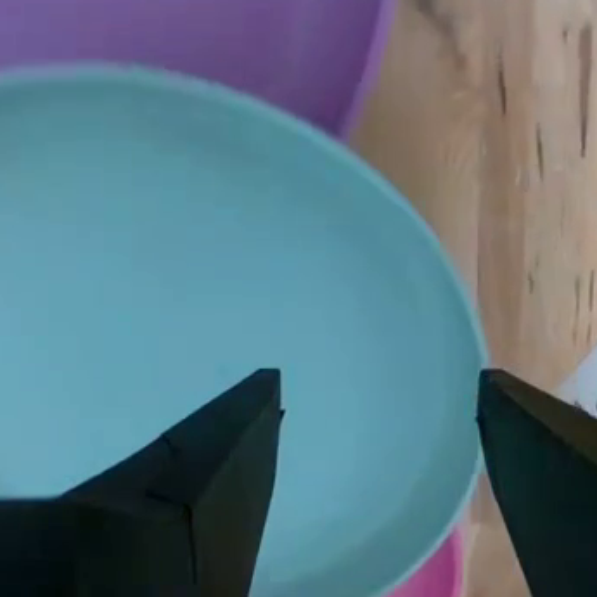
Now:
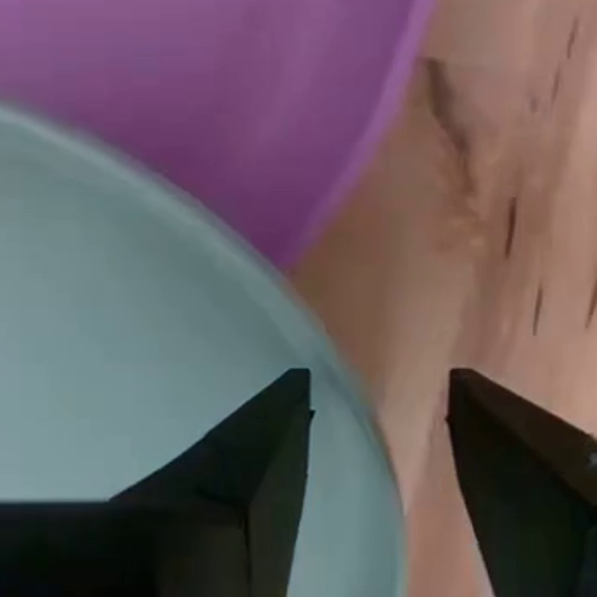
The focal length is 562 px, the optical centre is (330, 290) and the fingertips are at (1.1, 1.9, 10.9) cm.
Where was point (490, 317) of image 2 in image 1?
[503, 168]
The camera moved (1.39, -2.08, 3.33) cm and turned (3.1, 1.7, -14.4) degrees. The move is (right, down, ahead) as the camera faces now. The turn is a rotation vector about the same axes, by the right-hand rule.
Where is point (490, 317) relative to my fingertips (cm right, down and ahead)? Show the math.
Same point in image 1: (503, 168)
Lens distortion: small
With the camera's turn undone = (503, 168) rotated by (-3.1, -1.7, 14.4) degrees = (504, 244)
Shift in y = 244 − 317 = -73 px
Pixels from centre = 244 − 290 = -46 px
Depth = (focal length × move down − pixels from centre × move ahead) ÷ shift = (562 × (-2.08) − (-46) × 3.33) ÷ (-73) = (-1168.96 − (-153.18)) ÷ (-73) = -1015.78 ÷ (-73) = 13.9 cm
Right of the camera = (x − centre x) × depth ÷ focal length = (490 − 330) × 13.9 ÷ 562 = 4.0 cm
Down from the camera = (y − centre y) × depth ÷ focal length = (317 − 290) × 13.9 ÷ 562 = 0.7 cm
From the fingertips = (right, down, depth) − fingertips = (4.0, 0.7, 13.9) − (1.1, 1.9, 10.9) = (2.9, -1.2, 3.0) cm
Between the fingers? no
